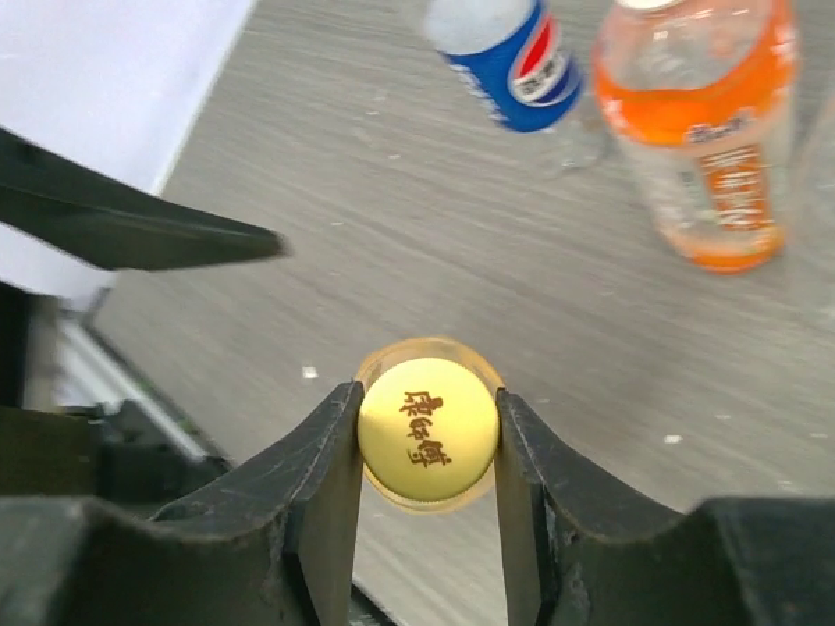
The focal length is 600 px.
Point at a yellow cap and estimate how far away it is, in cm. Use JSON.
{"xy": [427, 424], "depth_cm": 12.7}
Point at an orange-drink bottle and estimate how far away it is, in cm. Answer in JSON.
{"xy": [695, 56], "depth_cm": 18.7}
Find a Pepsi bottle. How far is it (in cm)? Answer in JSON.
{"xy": [497, 41], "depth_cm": 28.7}
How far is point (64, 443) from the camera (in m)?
0.205
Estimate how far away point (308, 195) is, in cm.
53.1
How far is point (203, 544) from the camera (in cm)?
4.9
